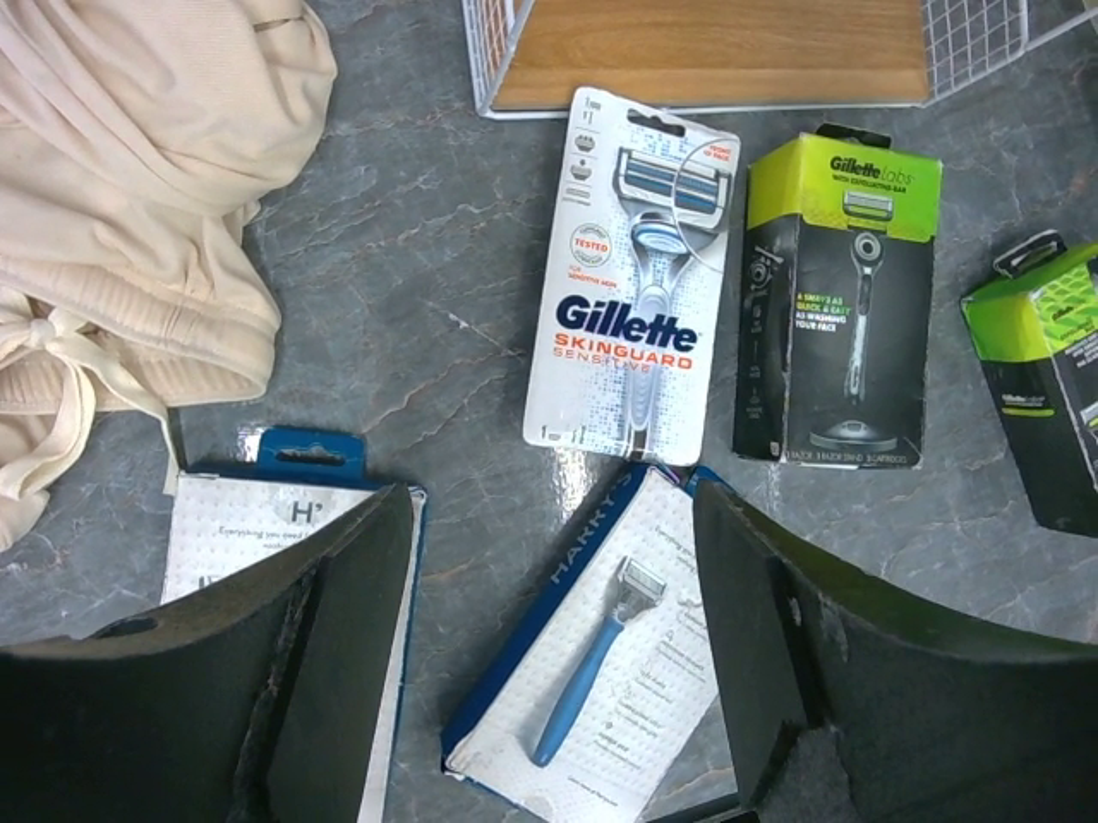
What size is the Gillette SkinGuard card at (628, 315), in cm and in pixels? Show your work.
Real size ≈ 19.5 cm
Edges: (609, 453), (658, 110)
Size in pixels = sqrt((658 - 609)^2 + (453 - 110)^2) = 346 px
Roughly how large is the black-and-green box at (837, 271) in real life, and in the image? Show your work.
Real size ≈ 19.5 cm
Edges: (824, 464), (848, 129)
Size in pixels = sqrt((848 - 824)^2 + (464 - 129)^2) = 336 px
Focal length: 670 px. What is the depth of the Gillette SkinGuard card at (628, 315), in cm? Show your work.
Depth = focal length * real size / size in pixels = 670 * 19.5 / 346 = 37.8 cm
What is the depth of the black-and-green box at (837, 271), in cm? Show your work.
Depth = focal length * real size / size in pixels = 670 * 19.5 / 336 = 38.9 cm
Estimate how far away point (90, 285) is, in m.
0.286
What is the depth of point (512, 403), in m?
0.380
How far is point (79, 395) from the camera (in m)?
0.301
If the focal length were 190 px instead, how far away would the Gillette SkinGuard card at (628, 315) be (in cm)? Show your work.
Depth = focal length * real size / size in pixels = 190 * 19.5 / 346 = 10.7 cm
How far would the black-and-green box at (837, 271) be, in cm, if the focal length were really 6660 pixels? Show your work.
Depth = focal length * real size / size in pixels = 6660 * 19.5 / 336 = 386.5 cm
